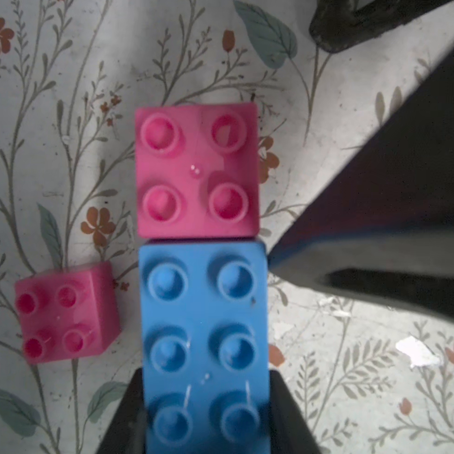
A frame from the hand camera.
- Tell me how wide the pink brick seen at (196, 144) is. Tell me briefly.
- Roughly 0.030 m.
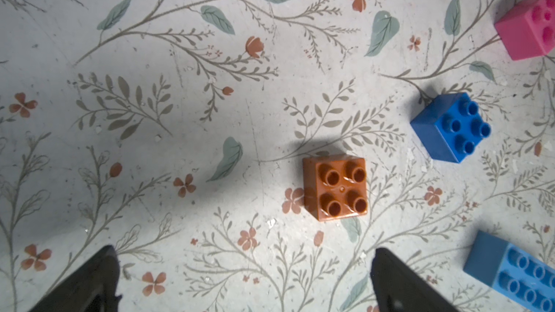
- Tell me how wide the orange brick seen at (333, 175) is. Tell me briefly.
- Roughly 0.036 m.
